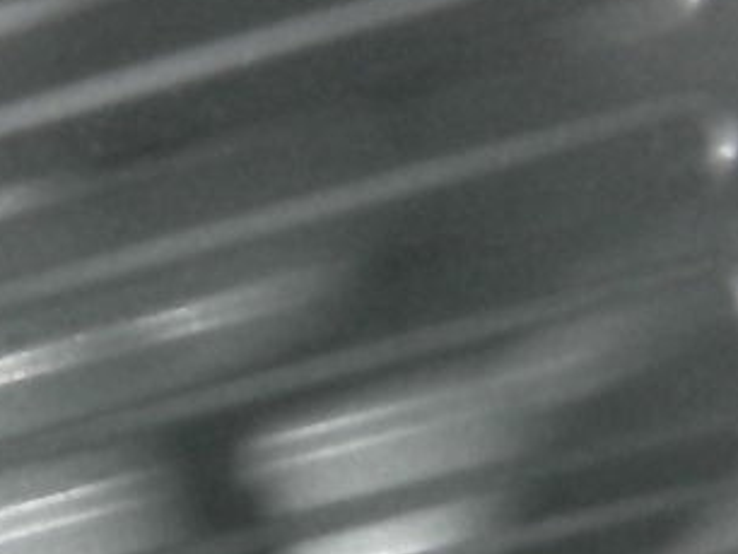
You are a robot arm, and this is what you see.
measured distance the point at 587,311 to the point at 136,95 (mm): 63
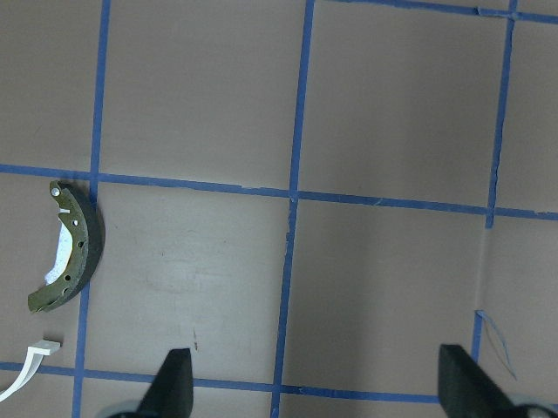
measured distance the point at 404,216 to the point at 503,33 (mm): 250
